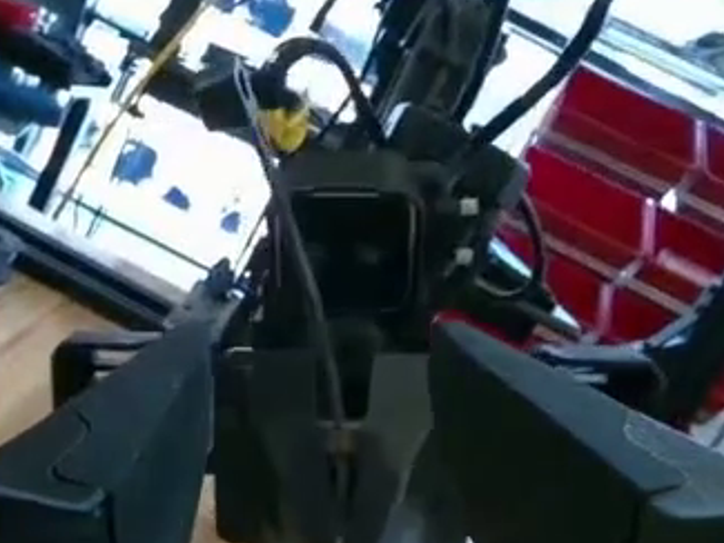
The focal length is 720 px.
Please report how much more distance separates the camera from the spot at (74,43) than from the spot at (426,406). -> Around 1.95 m.
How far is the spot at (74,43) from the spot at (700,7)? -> Around 2.33 m.
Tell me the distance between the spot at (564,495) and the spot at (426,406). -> Around 0.14 m.
